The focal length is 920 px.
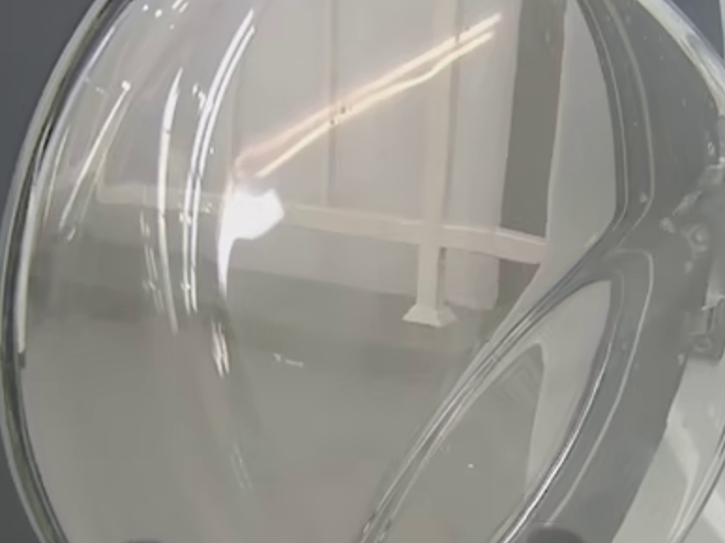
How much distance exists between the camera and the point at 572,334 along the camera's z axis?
0.383 meters

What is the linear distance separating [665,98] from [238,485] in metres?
0.221

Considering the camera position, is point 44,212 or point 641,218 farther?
point 641,218

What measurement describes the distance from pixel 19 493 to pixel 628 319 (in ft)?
0.868

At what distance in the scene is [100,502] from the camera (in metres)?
0.258

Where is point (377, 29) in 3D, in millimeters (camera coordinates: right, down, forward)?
(5, -69, 286)

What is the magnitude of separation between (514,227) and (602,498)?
0.469 feet

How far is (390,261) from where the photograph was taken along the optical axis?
30.6 cm

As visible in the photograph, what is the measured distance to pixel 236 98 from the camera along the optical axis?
0.256 m

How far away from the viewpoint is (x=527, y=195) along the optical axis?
34.4 cm

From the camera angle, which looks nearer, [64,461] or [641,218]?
[64,461]

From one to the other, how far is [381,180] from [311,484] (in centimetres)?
10.0

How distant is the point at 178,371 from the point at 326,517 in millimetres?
81

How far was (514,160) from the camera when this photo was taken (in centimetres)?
33.6

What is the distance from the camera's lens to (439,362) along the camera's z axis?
0.332 metres

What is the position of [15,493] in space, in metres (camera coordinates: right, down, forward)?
(-0.099, 0.063, 0.254)

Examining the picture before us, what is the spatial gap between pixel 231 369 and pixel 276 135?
6.7 cm

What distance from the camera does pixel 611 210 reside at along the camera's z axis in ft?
1.236

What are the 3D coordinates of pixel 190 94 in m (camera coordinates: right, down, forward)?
(-0.044, -0.044, 0.251)

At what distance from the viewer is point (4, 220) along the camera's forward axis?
24.2cm
